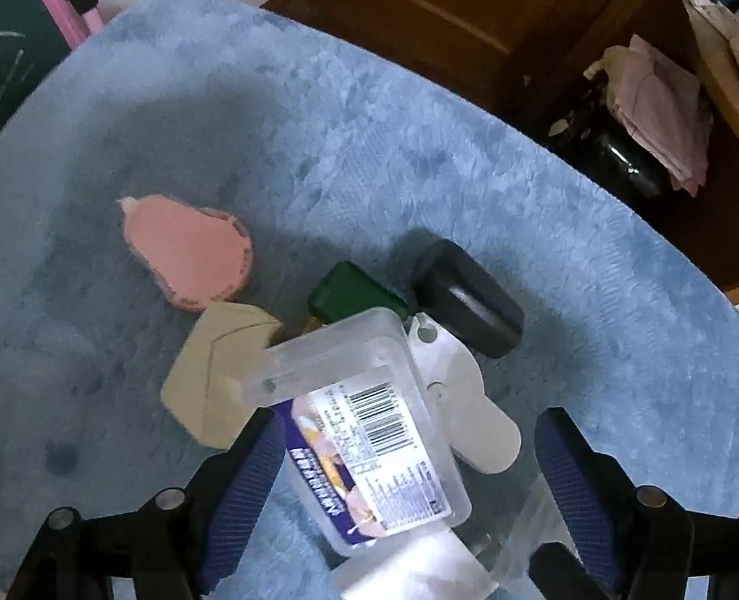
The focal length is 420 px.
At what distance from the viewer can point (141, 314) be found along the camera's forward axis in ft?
0.568

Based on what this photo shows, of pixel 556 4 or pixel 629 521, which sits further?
pixel 556 4

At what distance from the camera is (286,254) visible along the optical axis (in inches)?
7.67

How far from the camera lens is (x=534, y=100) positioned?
103.2 cm

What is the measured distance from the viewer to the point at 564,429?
9.2 cm

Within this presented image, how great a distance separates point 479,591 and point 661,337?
0.204 metres

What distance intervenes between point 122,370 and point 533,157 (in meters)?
0.266

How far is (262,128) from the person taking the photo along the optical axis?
0.210 m

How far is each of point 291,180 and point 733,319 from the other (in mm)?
370

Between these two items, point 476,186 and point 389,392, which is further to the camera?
point 476,186

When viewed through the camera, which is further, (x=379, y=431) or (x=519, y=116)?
(x=519, y=116)

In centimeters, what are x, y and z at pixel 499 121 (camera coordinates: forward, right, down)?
(24.9, 8.5, -12.0)

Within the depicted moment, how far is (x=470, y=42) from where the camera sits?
0.983 m

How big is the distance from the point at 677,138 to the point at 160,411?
2.968 feet

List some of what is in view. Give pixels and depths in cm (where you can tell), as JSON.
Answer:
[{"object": "white block", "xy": [422, 587], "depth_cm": 14.1}, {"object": "white bottle", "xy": [463, 395], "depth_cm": 17.7}, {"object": "clear plastic box", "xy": [368, 436]}, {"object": "beige card", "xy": [220, 375], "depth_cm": 15.4}]

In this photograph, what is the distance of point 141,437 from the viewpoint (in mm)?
159

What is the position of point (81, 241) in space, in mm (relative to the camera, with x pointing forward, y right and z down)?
(174, -148, -30)

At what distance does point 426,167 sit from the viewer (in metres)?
0.225
